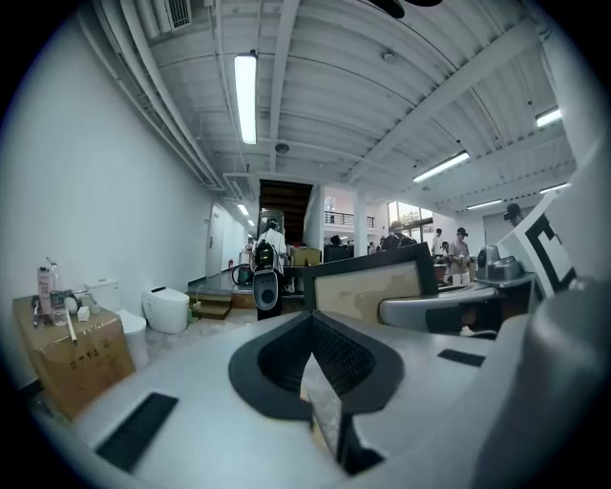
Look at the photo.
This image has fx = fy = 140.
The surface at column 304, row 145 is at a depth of 1903 millimetres.
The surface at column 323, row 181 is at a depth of 2978 millimetres.
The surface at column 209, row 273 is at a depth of 3402 millimetres.
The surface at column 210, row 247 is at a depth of 3472 millimetres.
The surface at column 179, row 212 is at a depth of 1983 millimetres.
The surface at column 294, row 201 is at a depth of 3688 millimetres.
